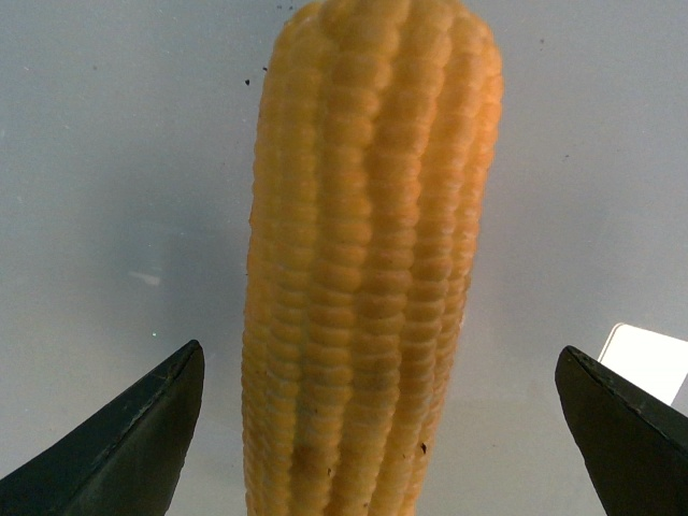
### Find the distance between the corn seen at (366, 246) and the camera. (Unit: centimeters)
7.5

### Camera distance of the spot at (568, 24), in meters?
0.113

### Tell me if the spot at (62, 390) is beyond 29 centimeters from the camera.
no

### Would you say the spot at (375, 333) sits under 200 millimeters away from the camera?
yes

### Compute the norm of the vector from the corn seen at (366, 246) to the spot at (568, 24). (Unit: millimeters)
91

